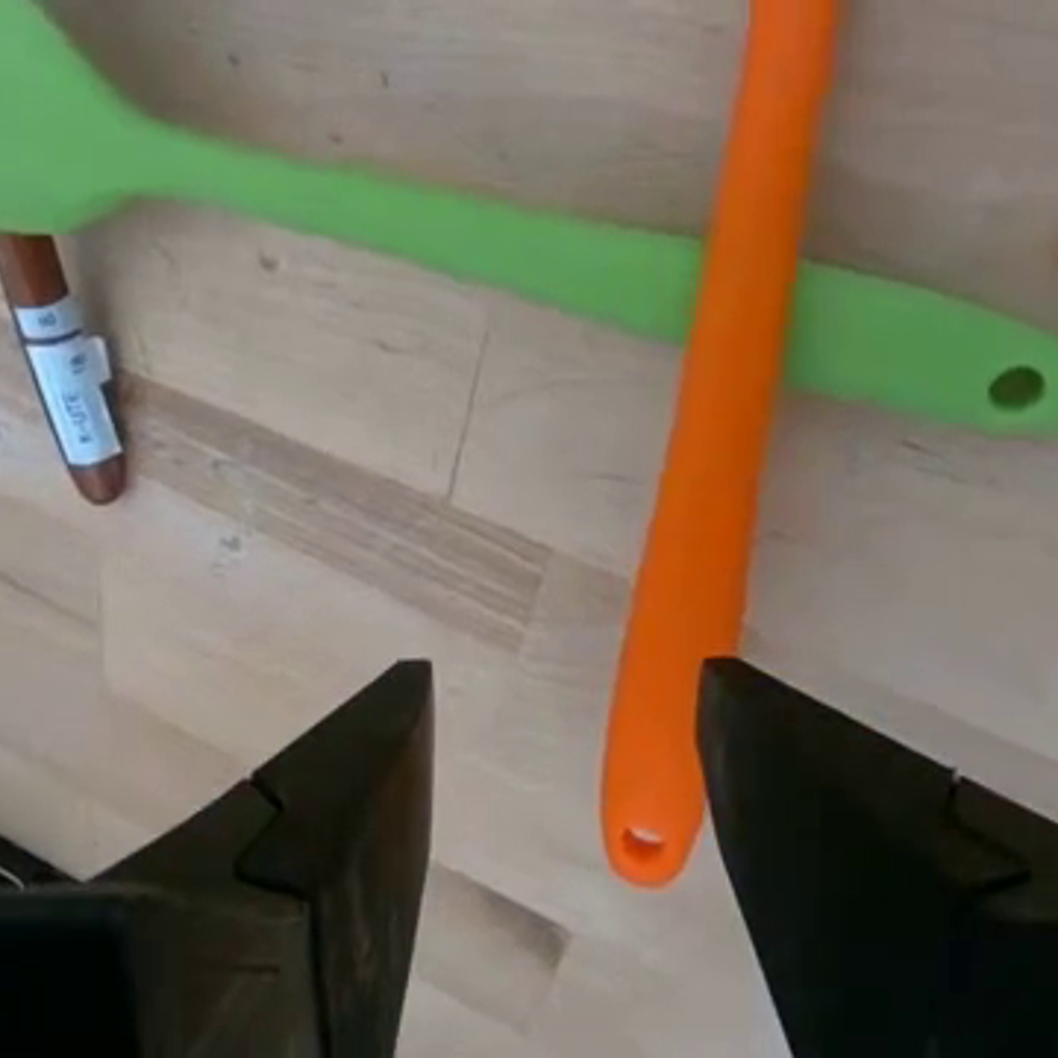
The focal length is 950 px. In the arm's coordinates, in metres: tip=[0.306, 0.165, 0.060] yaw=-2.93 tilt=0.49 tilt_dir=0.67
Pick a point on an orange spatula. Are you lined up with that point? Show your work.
Orange spatula: at (709, 442)
Spot straight below the gripper: (648, 550)
Gap right in the image ≈ 0.006 m
Gap up in the image ≈ 0.016 m
Image right, in the arm's axes = (cos(yaw), sin(yaw)) = (cos(-2.93), sin(-2.93)) = (-0.978, -0.210)
Image up, in the arm's axes = (-sin(yaw), cos(yaw)) = (0.210, -0.978)
Move = gap right * image right + gap up * image up = 0.006 * (-0.978, -0.210) + 0.016 * (0.210, -0.978) = (-0.003, -0.017) m
Target = tip + move = (0.306, 0.165) + (-0.003, -0.017) = (0.303, 0.148) m
Distance to move = sqrt((-0.003)^2 + (-0.017)^2) = 0.017 m
Lined up (within 0.02 m)? 0.017 < 0.02, so yes
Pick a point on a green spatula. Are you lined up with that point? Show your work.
Green spatula: at (263, 177)
Spot straight below the gripper: (648, 550)
Gap right in the image ≈ -0.066 m
Gap up in the image ≈ 0.044 m
Image right, in the arm's axes = (cos(yaw), sin(yaw)) = (cos(-2.93), sin(-2.93)) = (-0.978, -0.210)
Image up, in the arm's axes = (-sin(yaw), cos(yaw)) = (0.210, -0.978)
Move = gap right * image right + gap up * image up = -0.066 * (-0.978, -0.210) + 0.044 * (0.210, -0.978) = (0.074, -0.029) m
Target = tip + move = (0.306, 0.165) + (0.074, -0.029) = (0.380, 0.136) m
Distance to move = sqrt(0.074^2 + (-0.029)^2) = 0.079 m
Lined up (within 0.02 m)? 0.079 >= 0.02, so no
